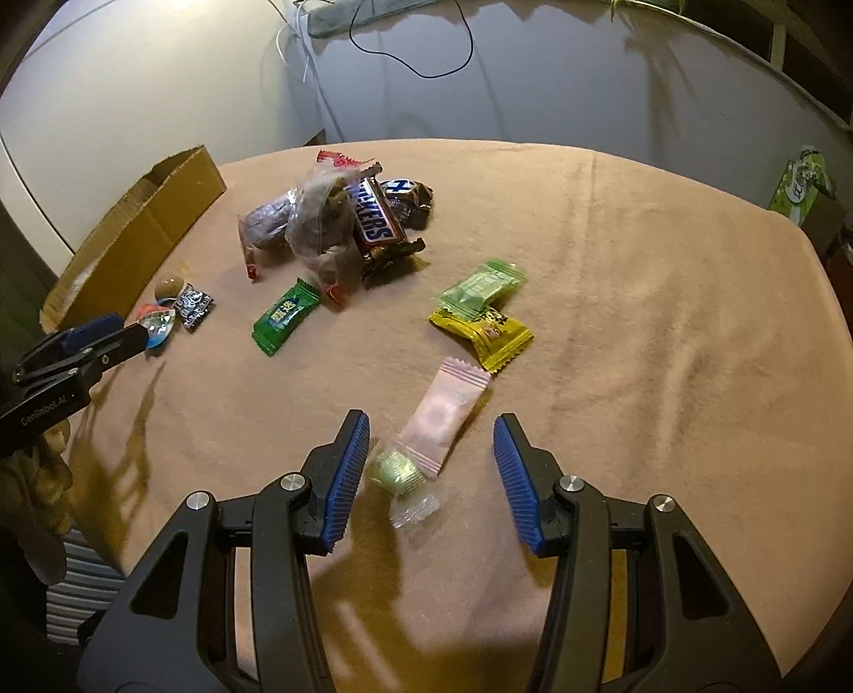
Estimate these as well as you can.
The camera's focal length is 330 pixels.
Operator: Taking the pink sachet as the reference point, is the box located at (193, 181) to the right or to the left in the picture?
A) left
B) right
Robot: A
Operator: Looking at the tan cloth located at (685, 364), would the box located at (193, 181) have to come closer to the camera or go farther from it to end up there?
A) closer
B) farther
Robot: A
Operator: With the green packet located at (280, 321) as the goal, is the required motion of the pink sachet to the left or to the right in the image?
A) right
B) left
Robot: B
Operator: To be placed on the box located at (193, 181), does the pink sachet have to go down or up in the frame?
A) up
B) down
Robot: A
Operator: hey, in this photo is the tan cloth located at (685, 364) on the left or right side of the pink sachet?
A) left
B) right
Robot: B
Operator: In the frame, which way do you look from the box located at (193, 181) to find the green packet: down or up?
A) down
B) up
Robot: A
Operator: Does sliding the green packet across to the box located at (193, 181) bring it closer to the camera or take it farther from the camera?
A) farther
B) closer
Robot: A
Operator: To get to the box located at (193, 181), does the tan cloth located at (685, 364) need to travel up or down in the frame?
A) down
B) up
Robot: B
